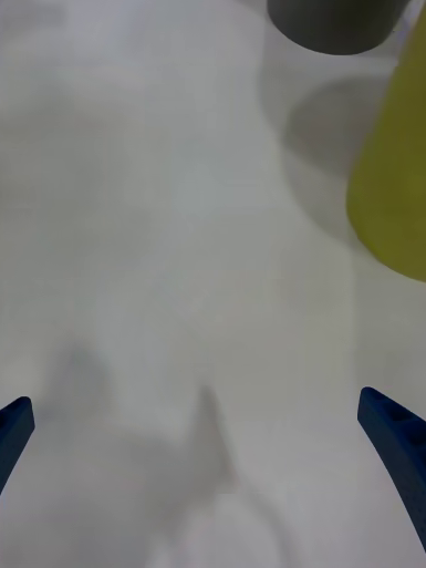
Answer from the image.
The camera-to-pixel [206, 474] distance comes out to 0.326 m.
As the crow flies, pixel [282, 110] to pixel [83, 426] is 0.363 m.
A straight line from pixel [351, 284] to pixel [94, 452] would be 0.256 m long.
